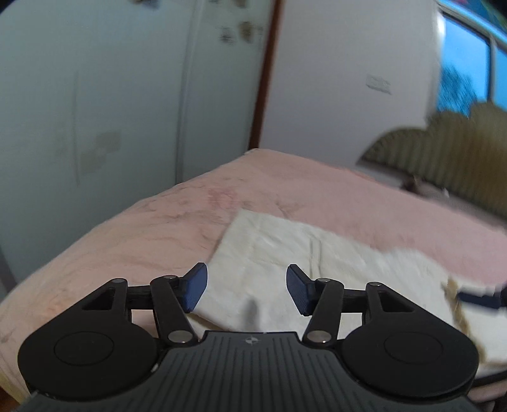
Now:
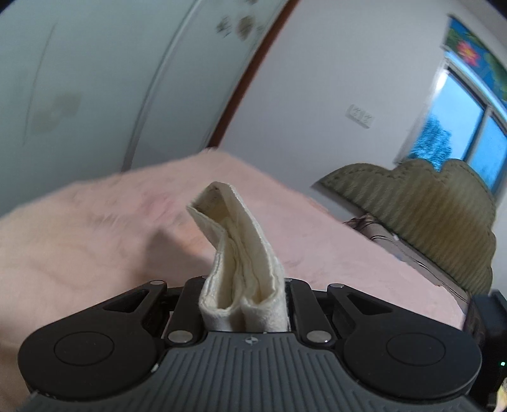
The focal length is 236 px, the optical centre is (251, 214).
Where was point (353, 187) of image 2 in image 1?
[394, 154]
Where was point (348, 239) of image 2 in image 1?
[400, 199]
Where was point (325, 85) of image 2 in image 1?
[338, 64]
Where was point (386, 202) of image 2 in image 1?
[429, 160]
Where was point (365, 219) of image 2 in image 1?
[414, 182]
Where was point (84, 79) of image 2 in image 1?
[119, 114]
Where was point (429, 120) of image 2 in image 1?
[446, 69]
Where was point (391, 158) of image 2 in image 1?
[421, 116]
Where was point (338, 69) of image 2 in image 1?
[345, 45]
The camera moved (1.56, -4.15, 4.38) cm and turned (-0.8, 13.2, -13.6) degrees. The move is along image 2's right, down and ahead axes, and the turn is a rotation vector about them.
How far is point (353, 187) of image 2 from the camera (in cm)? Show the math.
Same point in image 1: (394, 154)
Lens distortion: too large to triangulate
Depth ≈ 151.0 cm
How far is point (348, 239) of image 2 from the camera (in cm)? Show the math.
Same point in image 1: (400, 199)
Lens distortion: too large to triangulate
Depth ≈ 73.0 cm
